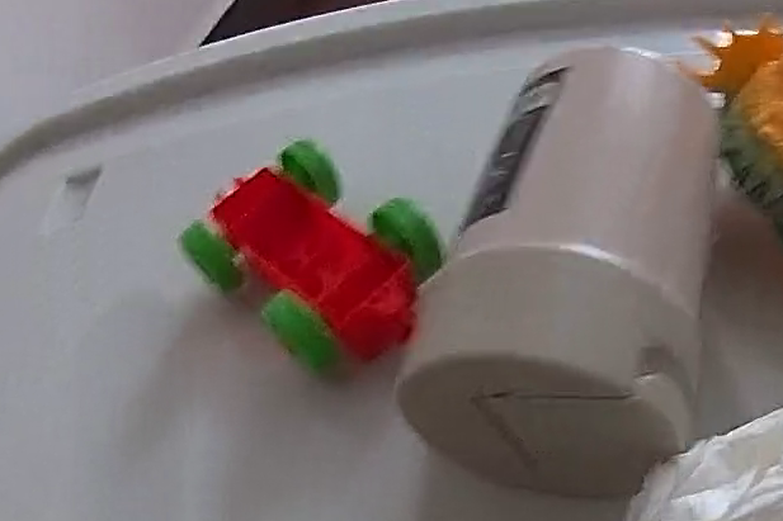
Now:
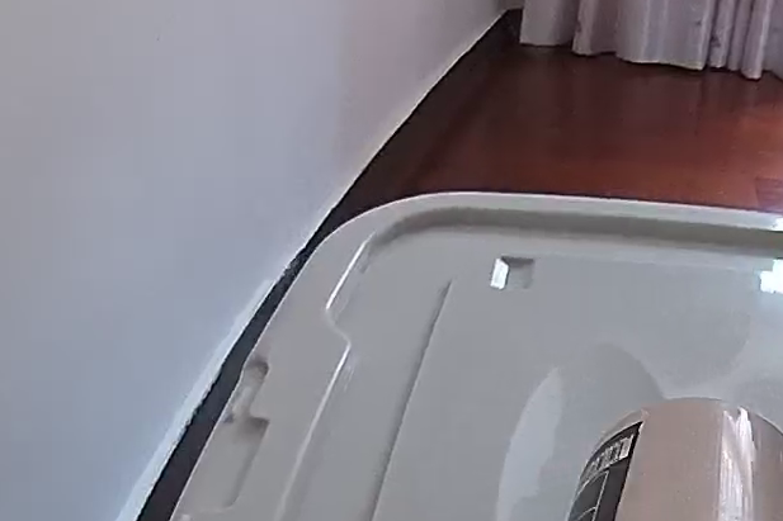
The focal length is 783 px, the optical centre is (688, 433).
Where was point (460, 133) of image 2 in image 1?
out of view
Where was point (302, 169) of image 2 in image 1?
hidden
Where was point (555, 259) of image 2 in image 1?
[131, 156]
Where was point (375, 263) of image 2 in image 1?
out of view
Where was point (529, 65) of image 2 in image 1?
out of view
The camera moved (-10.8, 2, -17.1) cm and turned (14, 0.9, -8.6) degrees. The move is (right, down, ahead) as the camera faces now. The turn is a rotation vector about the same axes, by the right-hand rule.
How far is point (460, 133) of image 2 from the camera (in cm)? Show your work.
In image 1: out of view, so can't triangulate
Depth ≈ 139.1 cm
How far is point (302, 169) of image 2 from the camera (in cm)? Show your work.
In image 1: hidden, so can't triangulate
Depth ≈ 81.9 cm
